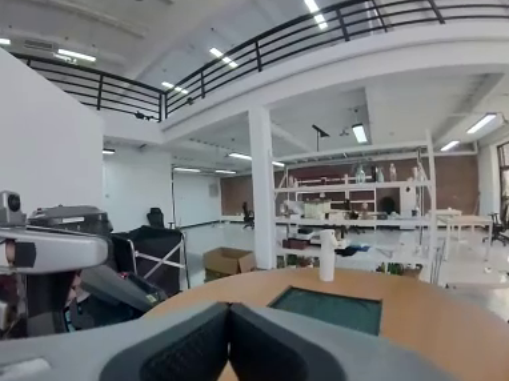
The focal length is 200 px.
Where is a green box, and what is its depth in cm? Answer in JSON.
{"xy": [331, 308], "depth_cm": 40.4}
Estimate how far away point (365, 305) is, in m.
0.384
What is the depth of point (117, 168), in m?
4.359
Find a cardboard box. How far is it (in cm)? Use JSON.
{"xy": [231, 263], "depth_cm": 251.4}
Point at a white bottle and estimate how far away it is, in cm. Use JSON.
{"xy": [327, 257], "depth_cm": 67.7}
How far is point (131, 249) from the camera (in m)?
1.287
